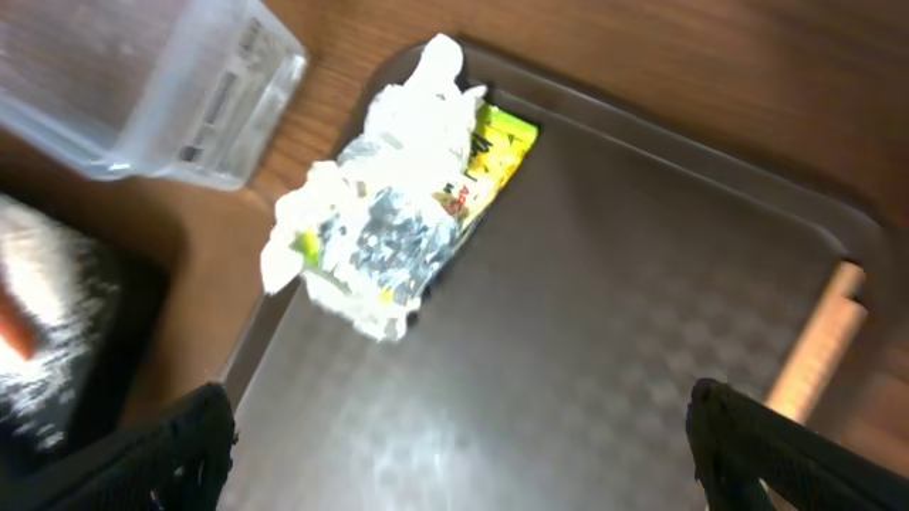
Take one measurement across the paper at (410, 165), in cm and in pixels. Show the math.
Actual size ~ 14.6 cm
Edges: (317, 304), (461, 91)
Size in the image = sqrt((461 - 317)**2 + (304 - 91)**2) = 257 px
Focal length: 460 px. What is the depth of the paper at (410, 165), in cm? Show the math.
Distance from the camera = focal length * actual size / size in the image = 460 * 14.6 / 257 = 26.1 cm
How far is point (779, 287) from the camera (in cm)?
23.3
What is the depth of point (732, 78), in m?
0.247
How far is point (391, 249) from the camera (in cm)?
25.4
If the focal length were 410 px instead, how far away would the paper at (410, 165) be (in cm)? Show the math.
Distance from the camera = focal length * actual size / size in the image = 410 * 14.6 / 257 = 23.3 cm
